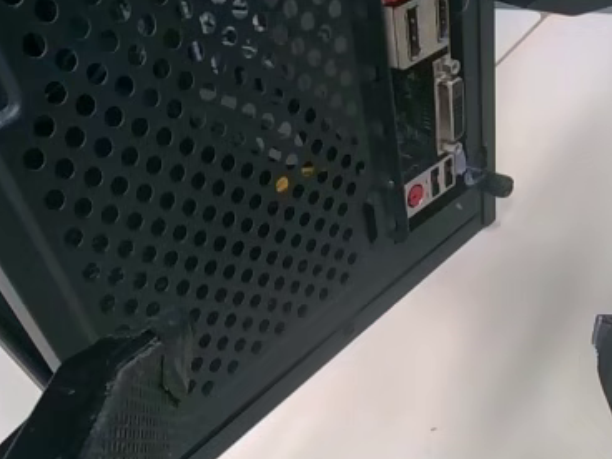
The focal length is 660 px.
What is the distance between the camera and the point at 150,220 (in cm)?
16.8

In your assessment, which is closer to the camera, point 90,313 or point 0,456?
point 0,456

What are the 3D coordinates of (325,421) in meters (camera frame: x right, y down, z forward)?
(0.007, 0.065, 0.217)

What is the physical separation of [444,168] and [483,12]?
0.191 feet

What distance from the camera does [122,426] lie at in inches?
2.95

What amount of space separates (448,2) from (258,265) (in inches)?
4.39

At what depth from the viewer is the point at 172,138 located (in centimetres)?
16.6

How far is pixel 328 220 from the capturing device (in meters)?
0.215

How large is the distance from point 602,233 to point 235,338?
0.166 metres

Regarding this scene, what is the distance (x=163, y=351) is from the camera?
9.1 centimetres

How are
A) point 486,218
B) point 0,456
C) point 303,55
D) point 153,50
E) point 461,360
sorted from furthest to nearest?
point 486,218
point 461,360
point 303,55
point 153,50
point 0,456

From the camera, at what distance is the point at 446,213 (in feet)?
0.865

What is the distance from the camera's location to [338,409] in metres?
0.219

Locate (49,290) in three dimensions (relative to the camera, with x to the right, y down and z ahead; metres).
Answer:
(-0.060, 0.014, 0.155)

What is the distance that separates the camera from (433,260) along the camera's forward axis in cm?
26.6

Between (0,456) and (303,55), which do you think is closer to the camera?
(0,456)

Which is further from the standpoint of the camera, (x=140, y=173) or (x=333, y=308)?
(x=333, y=308)

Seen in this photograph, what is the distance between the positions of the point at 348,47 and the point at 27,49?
0.301 feet

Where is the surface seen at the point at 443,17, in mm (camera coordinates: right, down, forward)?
(47, -72, 227)

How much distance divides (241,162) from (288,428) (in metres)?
0.092

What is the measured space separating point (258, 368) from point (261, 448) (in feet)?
0.088

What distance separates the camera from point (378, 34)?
0.674 feet

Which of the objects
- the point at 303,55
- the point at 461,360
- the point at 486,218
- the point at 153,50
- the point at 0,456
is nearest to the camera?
the point at 0,456
